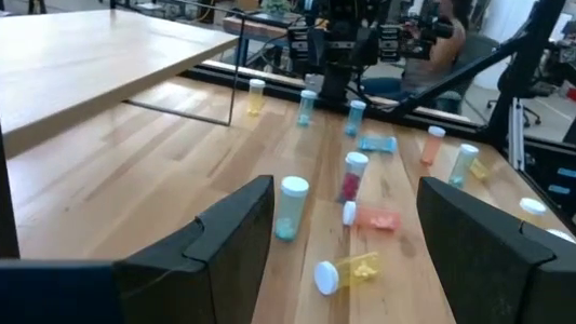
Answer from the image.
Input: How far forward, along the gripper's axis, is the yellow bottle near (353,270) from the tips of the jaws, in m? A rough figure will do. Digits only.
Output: 0.17
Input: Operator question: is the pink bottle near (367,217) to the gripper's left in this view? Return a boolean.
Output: false
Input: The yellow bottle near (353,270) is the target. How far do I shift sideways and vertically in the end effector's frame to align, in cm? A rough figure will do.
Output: right: 2 / down: 18
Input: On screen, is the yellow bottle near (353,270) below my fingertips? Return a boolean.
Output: true
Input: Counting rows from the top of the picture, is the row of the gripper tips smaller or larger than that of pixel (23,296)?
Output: smaller
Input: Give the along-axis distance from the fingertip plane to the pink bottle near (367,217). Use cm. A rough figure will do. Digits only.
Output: 26
